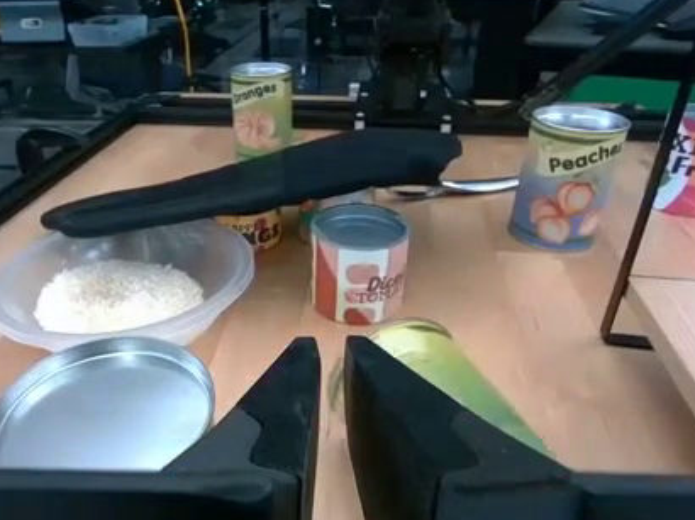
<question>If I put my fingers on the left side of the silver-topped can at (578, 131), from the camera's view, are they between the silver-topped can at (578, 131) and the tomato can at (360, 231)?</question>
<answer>yes</answer>
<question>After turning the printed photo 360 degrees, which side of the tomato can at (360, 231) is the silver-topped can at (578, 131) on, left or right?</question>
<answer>right</answer>
